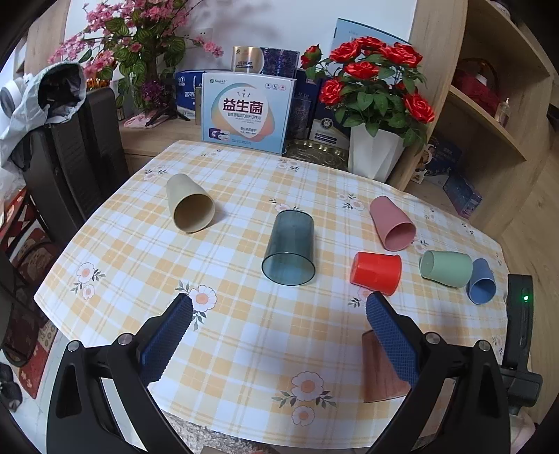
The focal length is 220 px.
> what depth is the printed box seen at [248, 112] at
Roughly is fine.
I'd estimate 0.55 m.
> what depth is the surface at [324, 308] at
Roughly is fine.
I'd estimate 0.28 m.
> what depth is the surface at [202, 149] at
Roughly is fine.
I'd estimate 0.53 m.
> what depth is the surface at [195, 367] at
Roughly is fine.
I'd estimate 0.20 m.
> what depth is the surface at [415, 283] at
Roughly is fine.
I'd estimate 0.33 m.
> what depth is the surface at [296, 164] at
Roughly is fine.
I'd estimate 0.54 m.
